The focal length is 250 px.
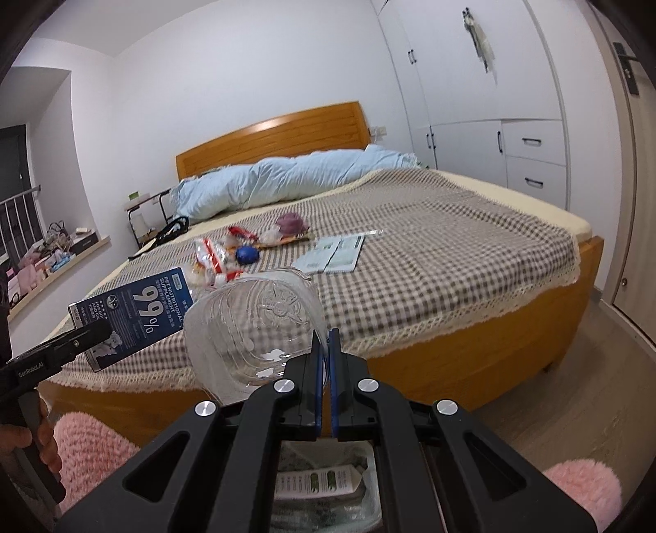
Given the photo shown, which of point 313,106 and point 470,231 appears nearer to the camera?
point 470,231

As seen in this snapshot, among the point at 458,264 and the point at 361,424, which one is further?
the point at 458,264

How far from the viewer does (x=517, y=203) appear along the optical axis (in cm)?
50.2

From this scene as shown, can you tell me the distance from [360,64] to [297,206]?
1.868 meters

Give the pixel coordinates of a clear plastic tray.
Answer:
(250, 328)

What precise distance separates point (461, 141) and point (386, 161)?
79.6 cm

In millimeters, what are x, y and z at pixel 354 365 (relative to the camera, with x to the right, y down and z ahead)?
(11, 37, 94)

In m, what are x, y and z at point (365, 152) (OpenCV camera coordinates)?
(0.182, -0.559, 1.087)

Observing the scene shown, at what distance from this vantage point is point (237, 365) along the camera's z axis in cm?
12.6

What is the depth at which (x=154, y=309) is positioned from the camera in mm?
192

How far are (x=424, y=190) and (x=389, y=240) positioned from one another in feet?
1.350

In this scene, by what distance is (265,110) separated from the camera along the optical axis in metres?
1.857

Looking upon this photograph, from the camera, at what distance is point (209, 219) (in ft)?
4.570

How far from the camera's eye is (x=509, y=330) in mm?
327

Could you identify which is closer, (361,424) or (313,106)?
(361,424)

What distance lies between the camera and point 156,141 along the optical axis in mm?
1797

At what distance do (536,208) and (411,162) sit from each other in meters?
0.733

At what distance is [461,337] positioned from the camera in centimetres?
31.3
